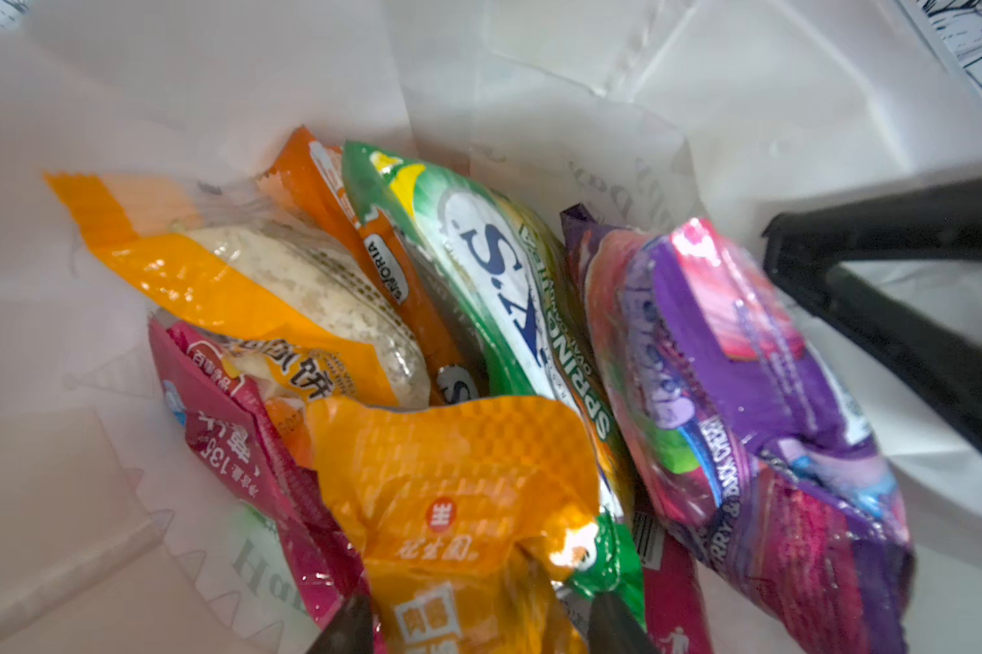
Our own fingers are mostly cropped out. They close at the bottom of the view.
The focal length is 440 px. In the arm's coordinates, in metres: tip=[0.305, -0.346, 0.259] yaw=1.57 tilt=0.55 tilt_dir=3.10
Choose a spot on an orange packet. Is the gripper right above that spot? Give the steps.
Orange packet: at (456, 482)
Where the gripper would land: (480, 625)
Error right in the picture ≈ -0.005 m
Error up in the picture ≈ 0.029 m
Picture right, in the arm's axes = (cos(yaw), sin(yaw)) = (cos(1.57), sin(1.57)) = (0.001, 1.000)
Picture up, in the arm's axes = (-sin(yaw), cos(yaw)) = (-1.000, 0.001)
Move = error right × picture right + error up × picture up = -0.005 × (0.001, 1.000) + 0.029 × (-1.000, 0.001) = (-0.029, -0.005) m
New position = tip + move = (0.305, -0.346) + (-0.029, -0.005) = (0.276, -0.351) m
Length of the move = √((-0.029)² + (-0.005)²) = 0.029 m
Lined up (within 0.02 m)? 0.029 ≥ 0.02, so no
